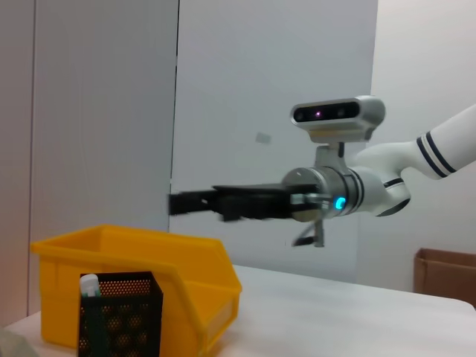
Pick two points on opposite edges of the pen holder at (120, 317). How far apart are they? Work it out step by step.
Physical size ≈ 7.1 cm
Edges: (79, 314), (161, 314)
Size in the image = 161 - 79 = 82 px
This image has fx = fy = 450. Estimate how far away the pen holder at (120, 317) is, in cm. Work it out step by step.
Distance from the camera = focal length × physical size / size in the image = 450 × 7.1 / 82 = 39.0 cm
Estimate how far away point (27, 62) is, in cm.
58.7
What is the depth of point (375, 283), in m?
2.766
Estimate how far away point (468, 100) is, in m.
2.530
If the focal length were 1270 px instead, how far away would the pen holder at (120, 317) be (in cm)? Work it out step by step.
Distance from the camera = focal length × physical size / size in the image = 1270 × 7.1 / 82 = 110.0 cm
